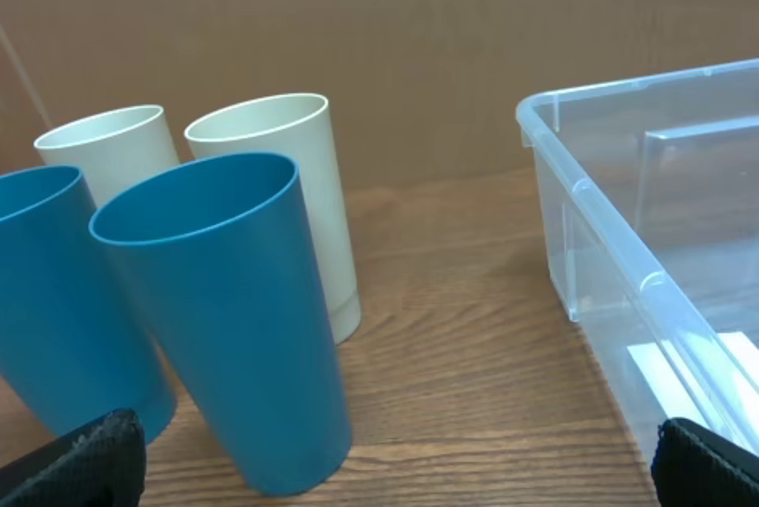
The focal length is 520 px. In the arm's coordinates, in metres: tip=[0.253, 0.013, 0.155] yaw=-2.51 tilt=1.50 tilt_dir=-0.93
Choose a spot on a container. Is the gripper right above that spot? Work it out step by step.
Container: pixel (729, 169)
Going straight down, the gripper lands: below the picture
Gap right in the picture ≈ 0.220 m
Gap up in the picture ≈ 0.282 m
Picture right, in the arm's axes = (cos(yaw), sin(yaw)) = (cos(-2.51), sin(-2.51)) = (-0.807, -0.590)
Picture up, in the arm's axes = (-sin(yaw), cos(yaw)) = (0.590, -0.807)
Move = gap right × picture right + gap up × picture up = 0.220 × (-0.807, -0.590) + 0.282 × (0.590, -0.807) = (-0.011, -0.357) m
New position = tip + move = (0.253, 0.013) + (-0.011, -0.357) = (0.242, -0.344) m
Length of the move = √((-0.011)² + (-0.357)²) = 0.357 m
Lined up (within 0.02 m)? 0.357 ≥ 0.02, so no
